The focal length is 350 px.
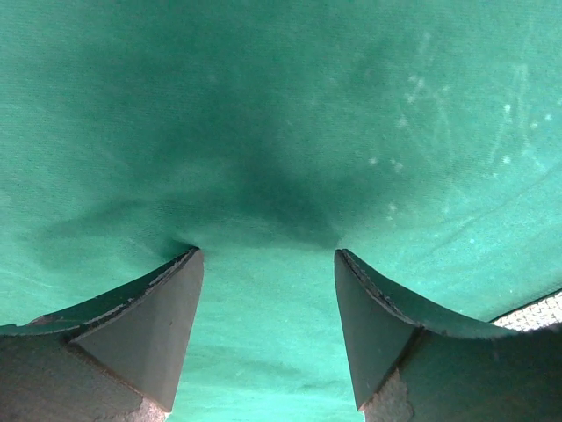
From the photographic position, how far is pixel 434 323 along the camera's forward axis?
0.07m

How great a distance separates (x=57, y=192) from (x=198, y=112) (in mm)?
58

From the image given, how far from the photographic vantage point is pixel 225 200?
0.411 feet

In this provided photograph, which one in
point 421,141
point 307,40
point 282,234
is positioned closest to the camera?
point 307,40

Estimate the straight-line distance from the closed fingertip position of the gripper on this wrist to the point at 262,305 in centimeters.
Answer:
5.4

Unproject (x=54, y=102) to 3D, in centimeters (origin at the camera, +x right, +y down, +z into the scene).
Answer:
(-6.0, -3.0, 9.1)

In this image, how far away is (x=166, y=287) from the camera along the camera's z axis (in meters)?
0.11

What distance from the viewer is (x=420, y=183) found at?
0.423 feet

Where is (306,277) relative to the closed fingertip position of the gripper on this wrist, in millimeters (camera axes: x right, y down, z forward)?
(19, 14, 23)

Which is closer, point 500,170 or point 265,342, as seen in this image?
point 500,170

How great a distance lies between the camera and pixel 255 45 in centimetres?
8.5

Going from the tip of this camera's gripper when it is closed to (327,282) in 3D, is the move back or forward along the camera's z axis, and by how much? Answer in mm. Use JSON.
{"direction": "forward", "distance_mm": 30}

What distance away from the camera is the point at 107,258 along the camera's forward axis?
144 millimetres

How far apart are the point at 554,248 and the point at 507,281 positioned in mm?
34

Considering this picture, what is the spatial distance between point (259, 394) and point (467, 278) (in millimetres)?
232

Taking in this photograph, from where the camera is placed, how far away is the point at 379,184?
0.13m

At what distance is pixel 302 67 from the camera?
9.0cm

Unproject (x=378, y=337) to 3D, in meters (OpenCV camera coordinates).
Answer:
(0.024, 0.030, 0.085)

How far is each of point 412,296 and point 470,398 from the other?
4.1 centimetres

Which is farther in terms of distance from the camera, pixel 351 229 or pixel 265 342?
pixel 265 342

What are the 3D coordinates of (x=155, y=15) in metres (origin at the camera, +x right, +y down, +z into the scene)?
(-0.028, -0.045, 0.078)

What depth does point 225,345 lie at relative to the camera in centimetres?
22.9

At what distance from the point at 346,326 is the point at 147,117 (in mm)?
96

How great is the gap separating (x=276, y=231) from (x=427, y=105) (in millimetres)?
72

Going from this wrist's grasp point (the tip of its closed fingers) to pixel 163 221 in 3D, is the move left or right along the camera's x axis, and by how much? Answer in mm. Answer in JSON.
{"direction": "left", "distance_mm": 39}

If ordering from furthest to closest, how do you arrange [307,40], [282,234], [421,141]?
1. [282,234]
2. [421,141]
3. [307,40]
